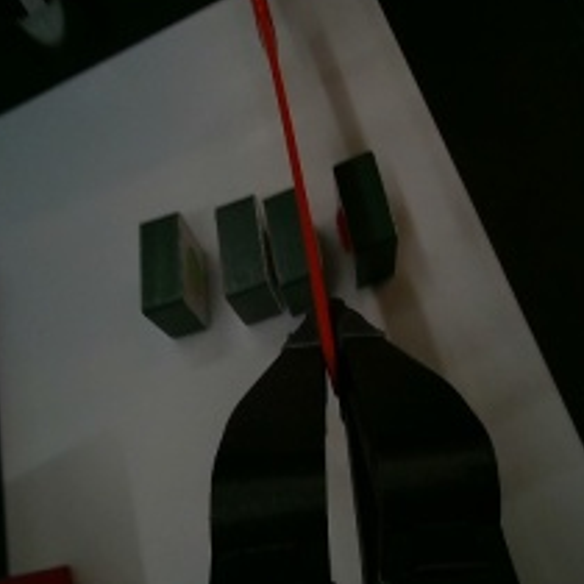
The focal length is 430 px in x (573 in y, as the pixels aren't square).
Compute the norm of the vector from the spot at pixel (443,248) to the white cutting board located at (101,165). 23.2 centimeters
quick q: the spot at pixel (285,426) farther from cam than the white cutting board located at (101,165)? Write 1 for yes and 0 for no. 0
Estimate, in the real 3D scene, the distance from the spot at pixel (165,474) to the sushi located at (251,254). 10.5 centimeters
Tell me the distance between the spot at pixel (187,524) and the spot at pixel (232,118). 19.0 centimeters
Which sits in front relative to the camera, the spot at pixel (232,118) or the spot at pixel (337,513)? the spot at pixel (337,513)
Need to know how much deeper the spot at pixel (337,70) is than the spot at pixel (165,474). 3.9 centimeters
What is the distance between the spot at pixel (337,513) and the spot at pixel (285,426), measured point to point? 15.0 centimeters
distance from camera to the sushi located at (251,254)? 21.9 centimeters
